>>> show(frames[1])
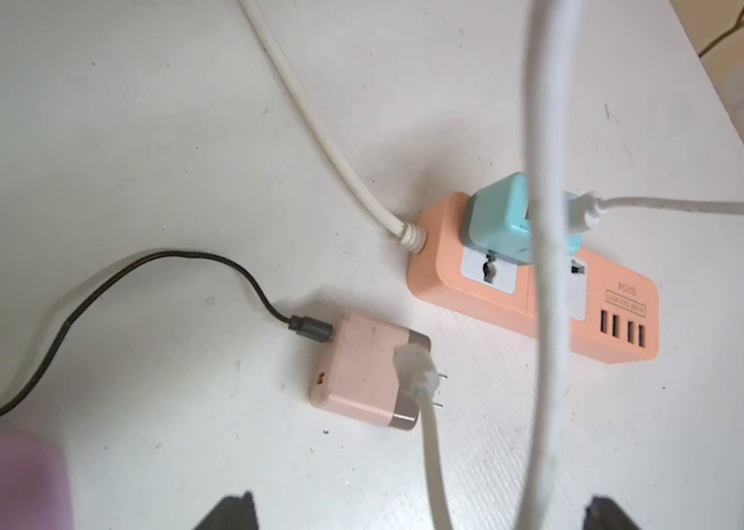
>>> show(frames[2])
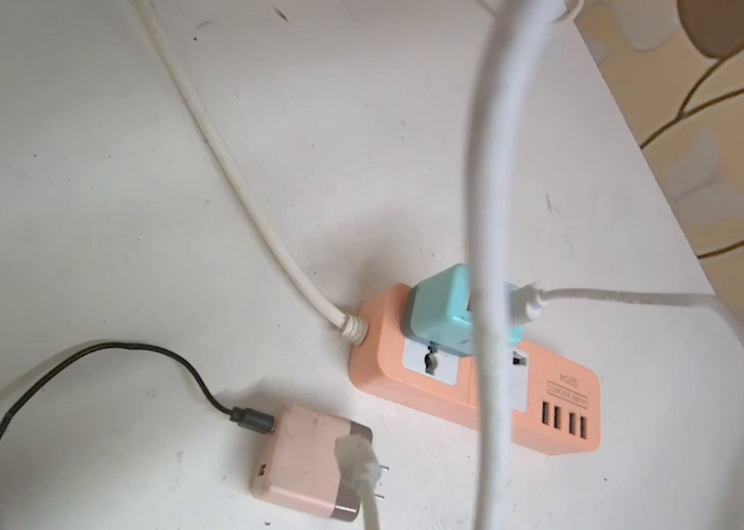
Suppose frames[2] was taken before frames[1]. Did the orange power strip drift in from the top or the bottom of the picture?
the bottom
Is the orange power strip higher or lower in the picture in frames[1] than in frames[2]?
higher
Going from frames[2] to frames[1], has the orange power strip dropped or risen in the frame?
risen
